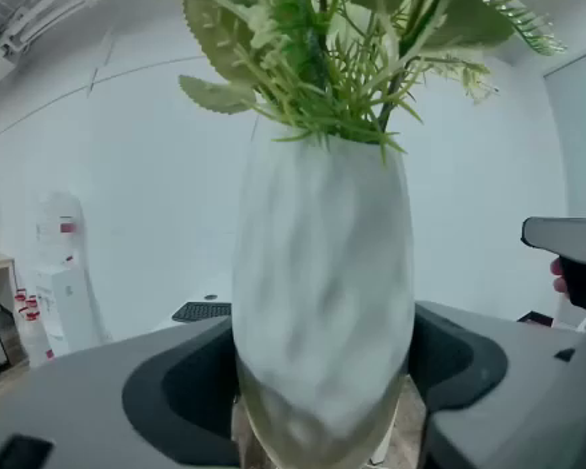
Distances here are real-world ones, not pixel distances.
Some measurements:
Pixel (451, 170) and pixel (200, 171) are one hundred fifty-six centimetres apart.
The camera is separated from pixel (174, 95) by one hundred four centimetres.
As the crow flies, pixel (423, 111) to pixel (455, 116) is twenty-eight centimetres.
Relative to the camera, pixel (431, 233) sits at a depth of one hundred two centimetres.
